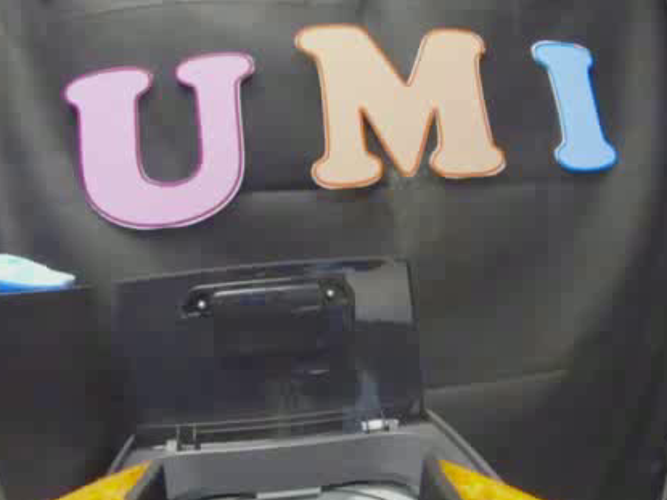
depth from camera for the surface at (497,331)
Somewhere near 816 mm.
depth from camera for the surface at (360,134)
Somewhere near 786 mm.
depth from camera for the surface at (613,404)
Somewhere near 865 mm.
